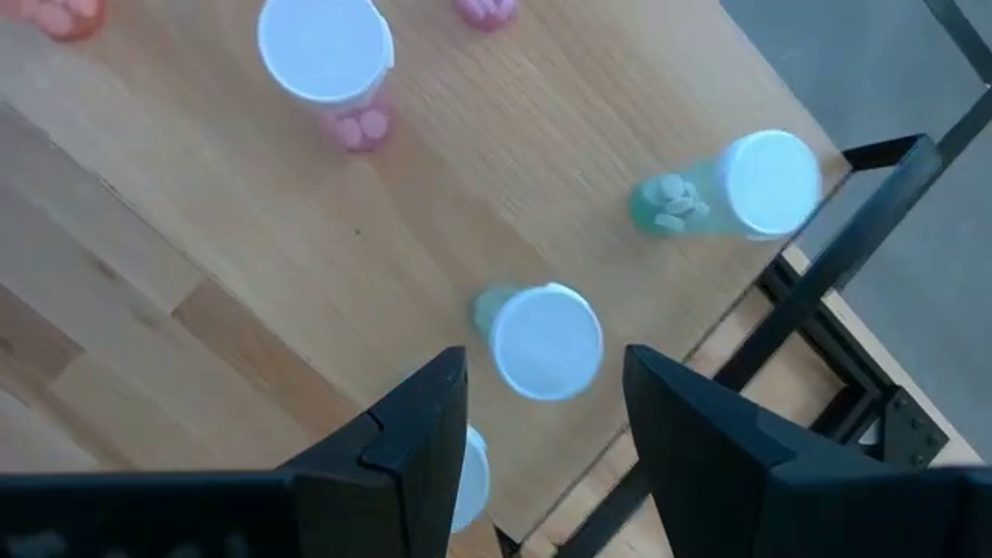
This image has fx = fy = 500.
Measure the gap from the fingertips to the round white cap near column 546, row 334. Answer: 1.0 cm
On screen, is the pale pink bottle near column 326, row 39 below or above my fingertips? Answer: above
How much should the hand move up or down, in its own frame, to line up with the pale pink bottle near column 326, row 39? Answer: 6.6 cm up
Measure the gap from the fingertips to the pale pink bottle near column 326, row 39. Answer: 8.4 cm
